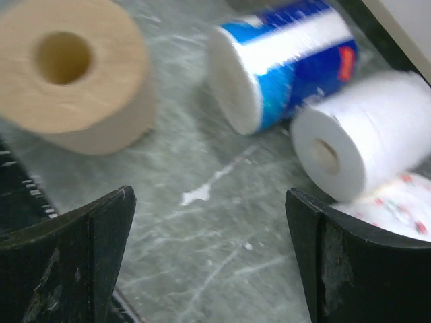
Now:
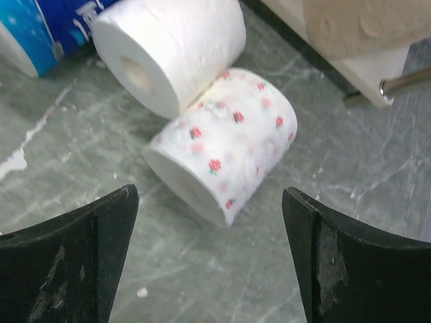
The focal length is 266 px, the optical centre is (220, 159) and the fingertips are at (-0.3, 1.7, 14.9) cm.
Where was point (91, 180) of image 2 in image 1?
[248, 226]
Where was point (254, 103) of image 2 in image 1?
out of view
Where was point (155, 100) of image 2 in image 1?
[327, 178]
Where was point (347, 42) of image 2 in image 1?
out of view
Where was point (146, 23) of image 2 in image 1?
[362, 124]
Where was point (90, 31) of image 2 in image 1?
[299, 112]
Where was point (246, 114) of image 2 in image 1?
[429, 228]
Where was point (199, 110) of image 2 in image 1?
[378, 206]
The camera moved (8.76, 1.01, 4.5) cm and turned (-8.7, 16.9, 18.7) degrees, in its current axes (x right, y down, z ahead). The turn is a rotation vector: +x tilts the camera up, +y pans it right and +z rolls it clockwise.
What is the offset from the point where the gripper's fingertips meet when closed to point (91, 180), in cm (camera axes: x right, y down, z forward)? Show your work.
In image 1: (248, 226)
Lens distortion: small
Without the rotation = (248, 226) rotated by (8.7, -16.9, -18.7) degrees = (184, 185)
Shift in x = 184 - 91 = 93 px
Pixels from centre = 184 - 220 = -36 px
Depth = (focal length * move right - pixels from centre * move ahead) / shift = (266 * 8.76 - (-36) * 4.5) / 93 = (2330.16 - (-162)) / 93 = 2492.16 / 93 = 26.8 cm
Right of the camera = (x - centre x) * depth / focal length = (91 - 220) * 26.8 / 266 = -13.0 cm
Down from the camera = (y - centre y) * depth / focal length = (180 - 159) * 26.8 / 266 = 2.1 cm
From the fingertips = (right, down, depth) - fingertips = (-13.0, 2.1, 26.8) - (-0.3, 1.7, 14.9) = (-12.7, 0.4, 11.9) cm
Between the fingers? no
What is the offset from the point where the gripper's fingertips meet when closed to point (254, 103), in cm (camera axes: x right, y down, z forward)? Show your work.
In image 1: out of view, so can't triangulate
Depth by eye: about 22.9 cm
Right of the camera = (x - centre x) * depth / focal length = (254 - 220) * 22.9 / 266 = 2.9 cm
Down from the camera = (y - centre y) * depth / focal length = (103 - 159) * 22.9 / 266 = -4.8 cm
From the fingertips = (right, down, depth) - fingertips = (2.9, -4.8, 22.9) - (-0.3, 1.7, 14.9) = (3.2, -6.5, 8.0) cm
Between the fingers? no
